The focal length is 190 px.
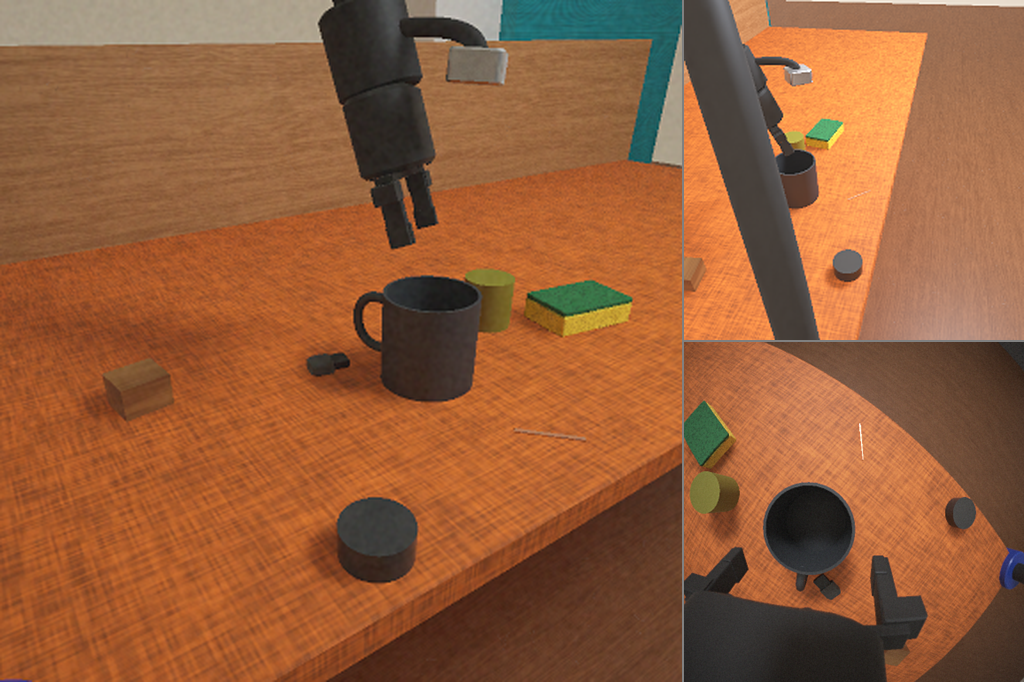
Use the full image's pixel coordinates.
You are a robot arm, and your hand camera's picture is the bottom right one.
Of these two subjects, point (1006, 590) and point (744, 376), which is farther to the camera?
point (1006, 590)

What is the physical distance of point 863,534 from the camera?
10.61 inches

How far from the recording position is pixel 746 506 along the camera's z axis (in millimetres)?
247

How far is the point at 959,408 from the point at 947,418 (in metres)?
0.157

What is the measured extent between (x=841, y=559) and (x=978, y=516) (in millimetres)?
271

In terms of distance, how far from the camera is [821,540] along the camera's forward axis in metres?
0.259

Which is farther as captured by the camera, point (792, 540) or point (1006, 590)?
point (1006, 590)

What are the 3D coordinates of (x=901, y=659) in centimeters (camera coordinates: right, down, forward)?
(8.8, 26.5, 25.7)

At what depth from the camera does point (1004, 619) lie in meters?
1.072

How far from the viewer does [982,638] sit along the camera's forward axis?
1.049 meters

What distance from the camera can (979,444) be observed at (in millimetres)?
945

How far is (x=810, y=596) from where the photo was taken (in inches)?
10.42

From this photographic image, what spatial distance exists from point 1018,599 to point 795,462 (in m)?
1.959

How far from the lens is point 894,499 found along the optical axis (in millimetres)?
272

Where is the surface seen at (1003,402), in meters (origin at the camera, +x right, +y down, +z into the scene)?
(1.189, -0.859, 0.971)

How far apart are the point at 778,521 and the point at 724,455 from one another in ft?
0.510

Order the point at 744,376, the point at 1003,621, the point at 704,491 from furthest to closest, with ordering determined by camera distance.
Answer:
the point at 1003,621
the point at 744,376
the point at 704,491
